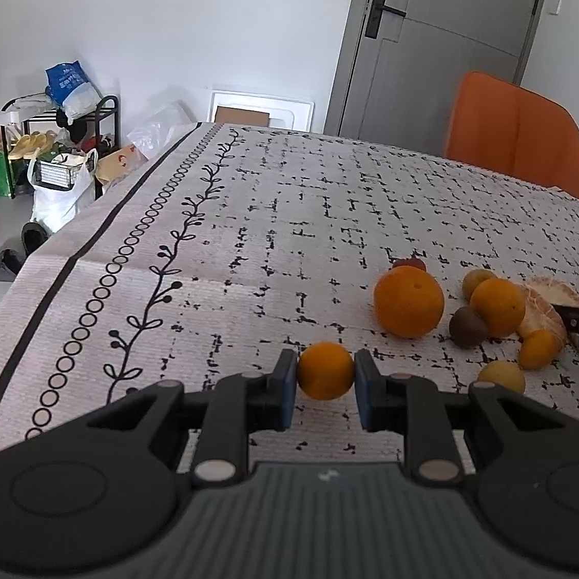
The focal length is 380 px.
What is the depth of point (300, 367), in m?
0.140
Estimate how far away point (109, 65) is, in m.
1.392
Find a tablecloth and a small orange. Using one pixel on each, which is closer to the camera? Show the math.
Tablecloth: pixel (280, 212), depth ≈ 31.0 cm
Small orange: pixel (325, 369), depth ≈ 13.7 cm
Depths: 13.7 < 31.0
Answer: small orange
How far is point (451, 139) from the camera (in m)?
0.708
